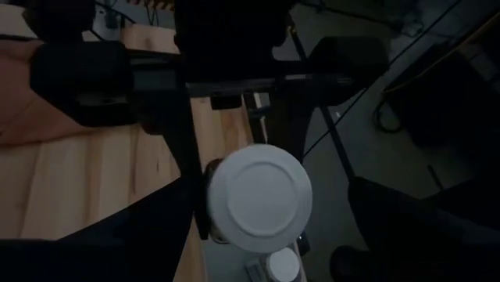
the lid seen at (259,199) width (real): 4.6 cm
